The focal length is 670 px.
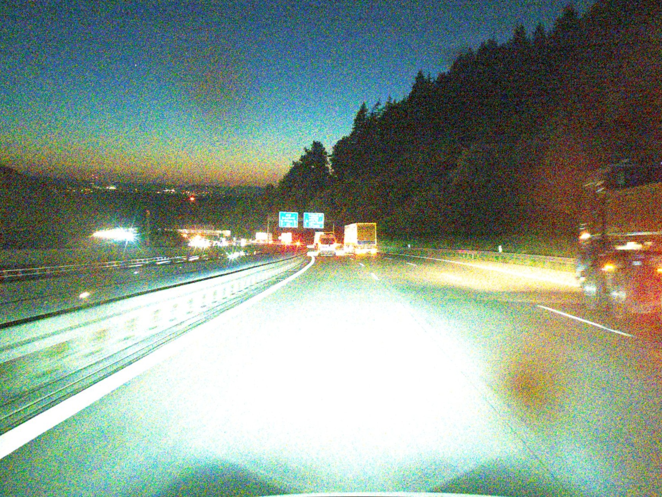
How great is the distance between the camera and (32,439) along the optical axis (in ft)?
17.3

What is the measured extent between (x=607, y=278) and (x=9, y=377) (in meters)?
12.8

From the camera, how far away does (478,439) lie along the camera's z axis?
5.35m

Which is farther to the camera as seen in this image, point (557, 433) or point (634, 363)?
point (634, 363)

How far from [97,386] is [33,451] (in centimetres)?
215

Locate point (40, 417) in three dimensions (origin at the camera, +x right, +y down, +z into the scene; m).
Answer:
(-2.55, 1.41, 5.98)

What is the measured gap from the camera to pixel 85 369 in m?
8.28

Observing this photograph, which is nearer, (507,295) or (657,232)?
(657,232)

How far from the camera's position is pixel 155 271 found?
429 inches

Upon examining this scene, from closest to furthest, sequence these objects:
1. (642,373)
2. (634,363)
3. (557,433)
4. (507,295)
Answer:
1. (557,433)
2. (642,373)
3. (634,363)
4. (507,295)

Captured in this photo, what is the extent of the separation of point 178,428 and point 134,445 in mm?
506

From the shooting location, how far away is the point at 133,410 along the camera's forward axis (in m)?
6.21

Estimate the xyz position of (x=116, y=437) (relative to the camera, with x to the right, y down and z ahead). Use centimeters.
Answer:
(-169, 142, 535)

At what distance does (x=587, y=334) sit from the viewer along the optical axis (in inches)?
462

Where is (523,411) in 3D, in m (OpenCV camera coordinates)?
(1.81, 1.46, 6.24)

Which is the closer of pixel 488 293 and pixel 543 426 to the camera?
pixel 543 426

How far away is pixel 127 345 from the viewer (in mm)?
9822

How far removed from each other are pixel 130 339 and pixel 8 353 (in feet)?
13.6

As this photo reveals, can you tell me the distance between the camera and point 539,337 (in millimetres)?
11447

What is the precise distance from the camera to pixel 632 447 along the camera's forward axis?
5.18 metres

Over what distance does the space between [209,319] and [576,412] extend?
30.0 feet

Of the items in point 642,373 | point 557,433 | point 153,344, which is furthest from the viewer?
point 153,344

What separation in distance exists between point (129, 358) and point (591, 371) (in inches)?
241
